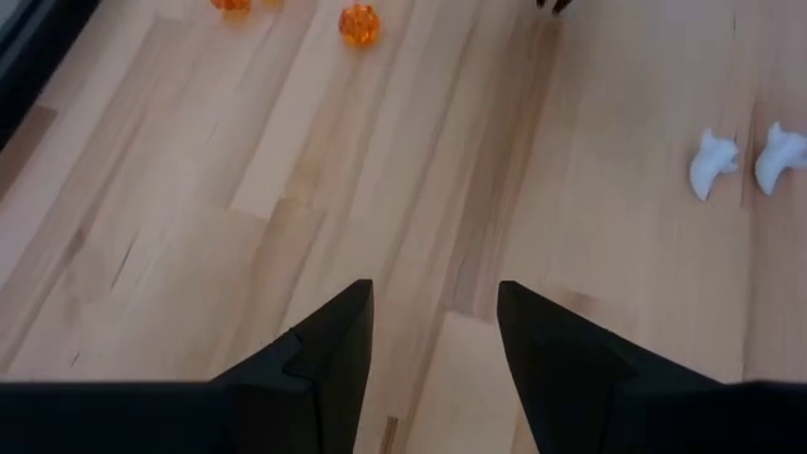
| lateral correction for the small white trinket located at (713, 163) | right |
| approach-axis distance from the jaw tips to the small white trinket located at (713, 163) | 10.7 cm |
